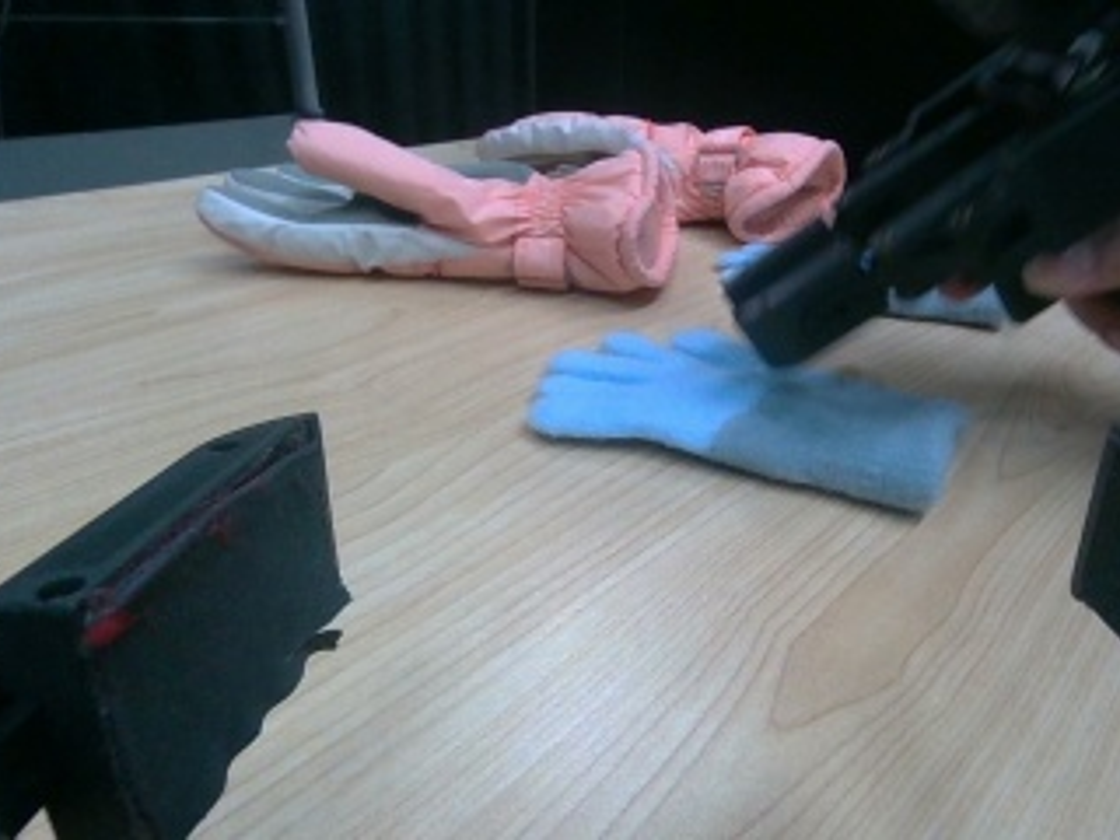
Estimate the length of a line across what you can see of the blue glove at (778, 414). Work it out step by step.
Physical span ≈ 13.4 cm
Edges: (550, 366), (954, 451)
Apparent span = sqrt((954 - 550)^2 + (451 - 366)^2) = 413 px
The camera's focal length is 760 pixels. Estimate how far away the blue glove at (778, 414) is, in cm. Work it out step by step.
Distance = focal length * physical span / apparent span = 760 * 13.4 / 413 = 24.7 cm
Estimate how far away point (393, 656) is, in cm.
16.3
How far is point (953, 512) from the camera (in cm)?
22.1
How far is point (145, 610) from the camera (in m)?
0.062
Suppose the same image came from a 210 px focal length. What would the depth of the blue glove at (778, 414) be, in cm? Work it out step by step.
Distance = focal length * physical span / apparent span = 210 * 13.4 / 413 = 6.8 cm
